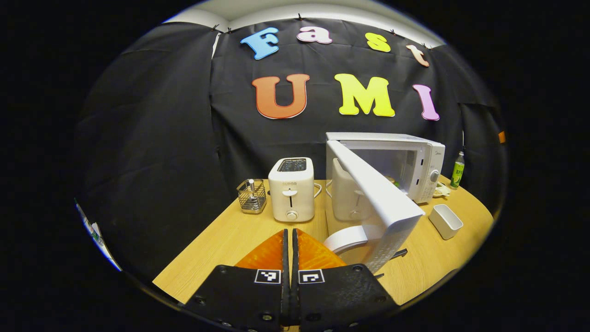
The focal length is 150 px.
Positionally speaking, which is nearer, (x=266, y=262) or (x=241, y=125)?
(x=266, y=262)

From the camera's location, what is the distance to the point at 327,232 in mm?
344

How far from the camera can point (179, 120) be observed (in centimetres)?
52.4

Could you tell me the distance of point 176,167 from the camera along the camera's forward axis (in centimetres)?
54.8

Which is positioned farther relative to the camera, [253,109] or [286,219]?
[253,109]

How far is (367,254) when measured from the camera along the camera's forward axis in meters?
0.09

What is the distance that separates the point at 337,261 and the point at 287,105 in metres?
0.78

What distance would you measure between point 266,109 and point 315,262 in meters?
0.79

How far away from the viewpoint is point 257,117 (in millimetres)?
726

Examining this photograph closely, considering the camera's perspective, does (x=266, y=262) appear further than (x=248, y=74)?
No

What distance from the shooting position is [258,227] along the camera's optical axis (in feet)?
1.26

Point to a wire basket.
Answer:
(251, 196)

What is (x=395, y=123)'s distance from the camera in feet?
2.28

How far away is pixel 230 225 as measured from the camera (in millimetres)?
386

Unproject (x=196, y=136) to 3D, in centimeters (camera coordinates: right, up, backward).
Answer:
(-50.6, 18.7, -62.8)

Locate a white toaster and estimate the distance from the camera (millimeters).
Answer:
[291,189], 363 millimeters

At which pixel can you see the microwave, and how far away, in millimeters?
[415,159], 361 millimeters

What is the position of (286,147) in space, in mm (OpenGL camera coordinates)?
(-38, 127, -770)

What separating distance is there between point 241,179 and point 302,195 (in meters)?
0.56

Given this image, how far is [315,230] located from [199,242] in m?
0.32
